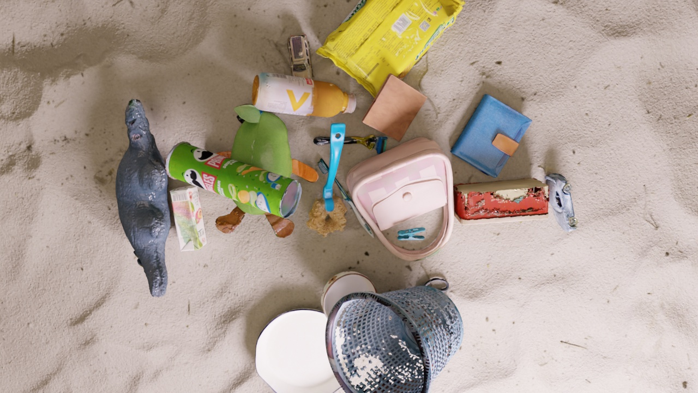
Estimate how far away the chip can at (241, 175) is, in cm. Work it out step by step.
Edge pixels: (167, 158), (298, 203)
Real size parallel to the image plane ≈ 24.4 cm
Size in the image = √((298 - 167)² + (203 - 158)²) = 139 px
Focal length ≈ 500 px
Distance = focal length · real size / size in the image = 500 · 24.4 / 139 = 87.8 cm
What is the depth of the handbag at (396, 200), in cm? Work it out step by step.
Edge pixels: (386, 150), (436, 251)
Real size parallel to the image plane ≈ 21.9 cm
Size in the image = √((436 - 386)² + (251 - 150)²) = 113 px
Distance = focal length · real size / size in the image = 500 · 21.9 / 113 = 96.9 cm
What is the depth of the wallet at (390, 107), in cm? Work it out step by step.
Edge pixels: (408, 85), (380, 132)
Real size parallel to the image plane ≈ 10.2 cm
Size in the image = √((408 - 380)² + (132 - 85)²) = 55 px
Distance = focal length · real size / size in the image = 500 · 10.2 / 55 = 92.7 cm
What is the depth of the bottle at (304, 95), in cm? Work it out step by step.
Edge pixels: (252, 89), (356, 103)
Real size parallel to the image plane ≈ 19.3 cm
Size in the image = √((356 - 252)² + (103 - 89)²) = 105 px
Distance = focal length · real size / size in the image = 500 · 19.3 / 105 = 91.9 cm
